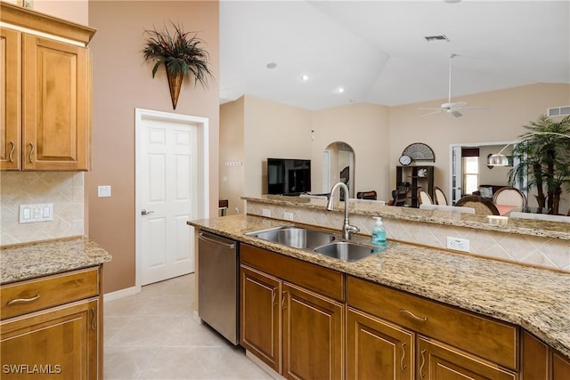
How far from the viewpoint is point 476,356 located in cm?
114

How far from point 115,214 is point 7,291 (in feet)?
6.41

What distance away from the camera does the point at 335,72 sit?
632 cm

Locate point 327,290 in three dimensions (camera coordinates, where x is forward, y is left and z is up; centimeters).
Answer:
(163, -23, -55)

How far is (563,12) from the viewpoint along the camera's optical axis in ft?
10.0

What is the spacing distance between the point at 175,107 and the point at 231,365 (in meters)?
2.87

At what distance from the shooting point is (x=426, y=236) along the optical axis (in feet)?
6.12

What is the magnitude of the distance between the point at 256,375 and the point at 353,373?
860 mm

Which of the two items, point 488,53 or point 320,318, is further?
point 488,53

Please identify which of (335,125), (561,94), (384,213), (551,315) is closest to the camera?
(551,315)

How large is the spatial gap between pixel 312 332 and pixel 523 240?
4.01ft

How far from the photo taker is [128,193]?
3365 mm

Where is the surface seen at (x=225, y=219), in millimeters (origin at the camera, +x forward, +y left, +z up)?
(2893, 574, -285)

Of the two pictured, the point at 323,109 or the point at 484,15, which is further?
the point at 323,109

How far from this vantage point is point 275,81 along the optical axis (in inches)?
249

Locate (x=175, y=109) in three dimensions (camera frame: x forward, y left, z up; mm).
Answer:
(3645, 1332, 990)

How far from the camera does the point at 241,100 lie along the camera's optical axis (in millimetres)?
6707

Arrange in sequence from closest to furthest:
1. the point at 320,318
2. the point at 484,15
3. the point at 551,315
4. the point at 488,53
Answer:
the point at 551,315
the point at 320,318
the point at 484,15
the point at 488,53

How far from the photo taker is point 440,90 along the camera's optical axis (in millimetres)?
6961

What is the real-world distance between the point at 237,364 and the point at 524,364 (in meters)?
1.80

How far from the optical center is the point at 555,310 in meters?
1.07

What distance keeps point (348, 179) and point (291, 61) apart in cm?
427

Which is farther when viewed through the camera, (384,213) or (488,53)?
(488,53)
